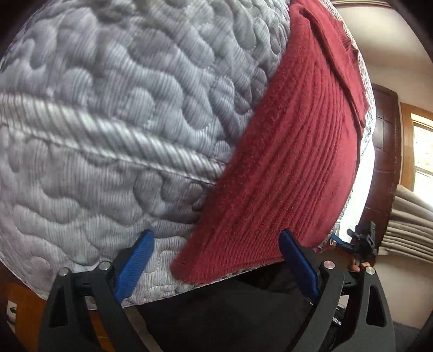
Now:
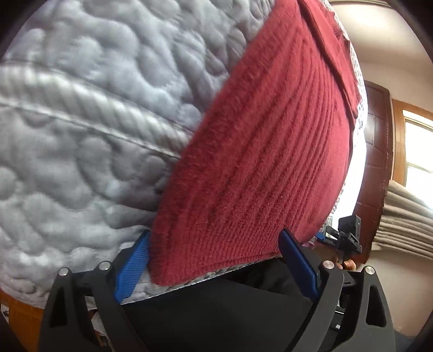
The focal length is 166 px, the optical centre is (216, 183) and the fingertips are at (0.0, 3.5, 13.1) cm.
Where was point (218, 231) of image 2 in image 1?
[238, 238]
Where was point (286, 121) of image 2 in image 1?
[298, 145]
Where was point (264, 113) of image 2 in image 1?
[281, 143]
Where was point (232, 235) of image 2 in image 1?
[250, 241]
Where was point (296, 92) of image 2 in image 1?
[307, 118]
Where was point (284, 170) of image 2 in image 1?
[295, 186]
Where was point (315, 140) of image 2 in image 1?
[323, 156]
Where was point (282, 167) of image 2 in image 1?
[293, 184]
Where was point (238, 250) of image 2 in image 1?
[253, 254]
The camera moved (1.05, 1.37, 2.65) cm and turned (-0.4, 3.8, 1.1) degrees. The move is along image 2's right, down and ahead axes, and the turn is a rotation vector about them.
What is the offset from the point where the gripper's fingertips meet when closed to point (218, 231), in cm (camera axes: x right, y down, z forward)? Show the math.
In image 1: (238, 238)
Lens distortion: small
With the camera's turn undone = (238, 238) rotated by (0.4, -3.8, -1.1) degrees = (228, 236)
Parallax in x = 228 − 218 = 10 px
Pixels from centre = 228 − 216 = 12 px
Depth = (focal length × move right − pixels from centre × move ahead) / parallax = (166 × 1.05 − 12 × 2.65) / 10 = (174.3 − 31.8) / 10 = 142.5 / 10 = 14.2 cm
Right of the camera = (x − centre x) × depth / focal length = (218 − 216) × 14.2 / 166 = 0.2 cm
Down from the camera = (y − centre y) × depth / focal length = (231 − 183) × 14.2 / 166 = 4.1 cm
From the fingertips = (right, down, depth) − fingertips = (0.2, 4.1, 14.2) − (0.0, 3.5, 13.1) = (0.2, 0.6, 1.1) cm
Is that point where the fingertips would close? maybe
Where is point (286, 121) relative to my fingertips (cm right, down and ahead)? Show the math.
In image 1: (298, 145)
Lens distortion: too large to triangulate
Depth ≈ 13.5 cm
Right of the camera ≈ 6.5 cm
Down from the camera ≈ -5.7 cm
From the fingertips = (right, down, depth) − fingertips = (6.5, -5.7, 13.5) − (0.0, 3.5, 13.1) = (6.5, -9.2, 0.4) cm
Is that point where the fingertips would close? no
